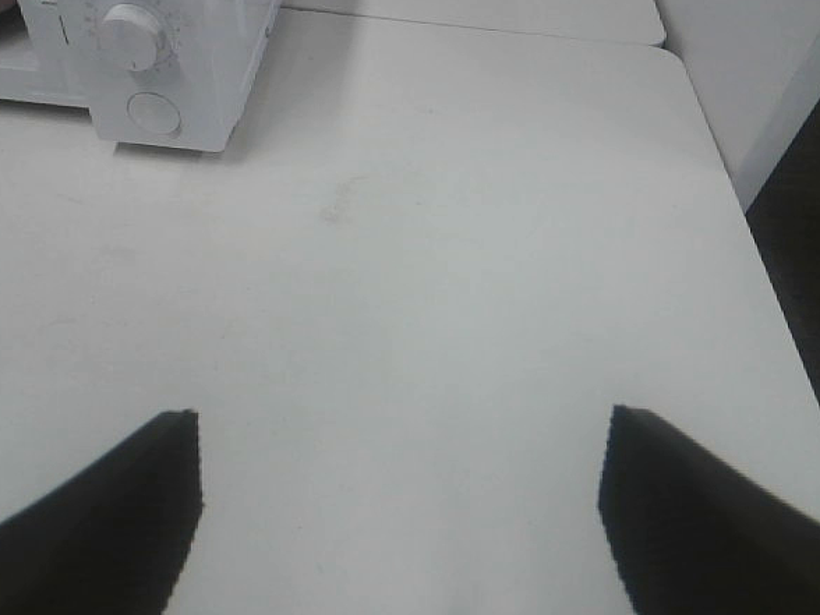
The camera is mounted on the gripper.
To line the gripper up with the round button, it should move 160 mm left and 8 mm up.
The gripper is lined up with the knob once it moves 152 mm left and 60 mm up.
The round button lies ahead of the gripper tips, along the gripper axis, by 387 mm.
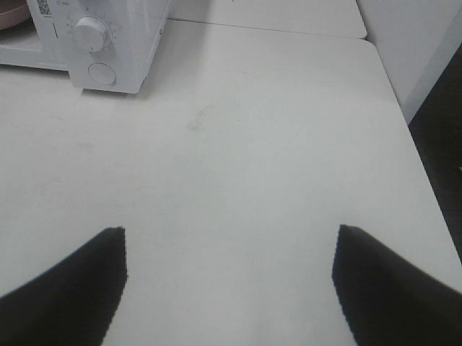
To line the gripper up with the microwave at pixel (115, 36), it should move 130 mm left and 55 mm up.
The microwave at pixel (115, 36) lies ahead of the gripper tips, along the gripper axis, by 359 mm.
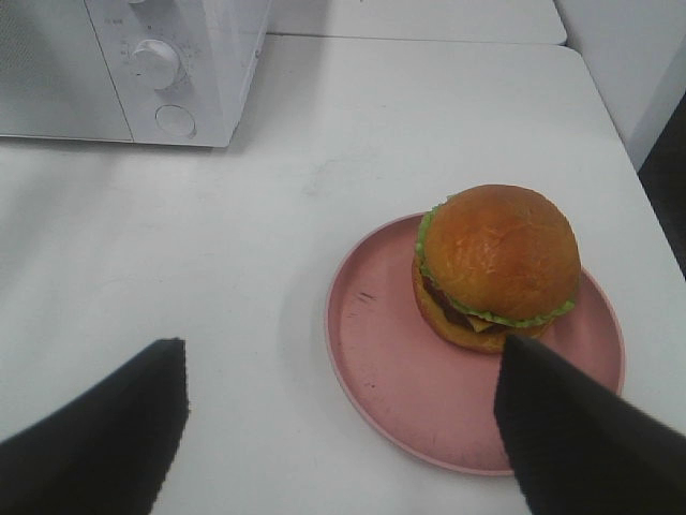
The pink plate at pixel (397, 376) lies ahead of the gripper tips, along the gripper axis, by 210 mm.
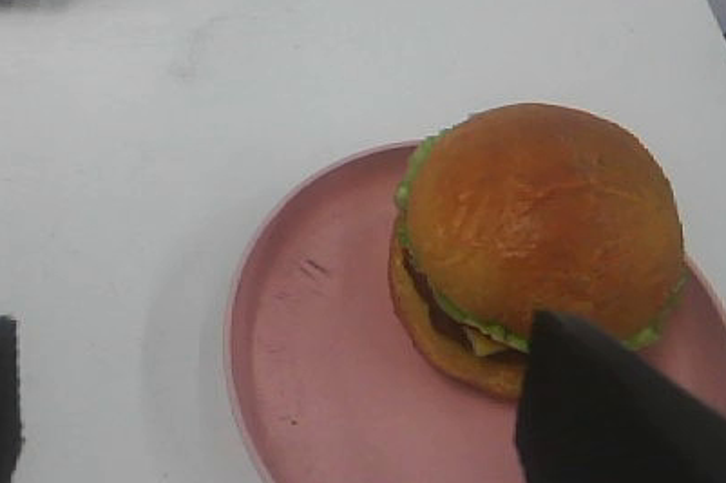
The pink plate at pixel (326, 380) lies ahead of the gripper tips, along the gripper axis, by 206 mm.
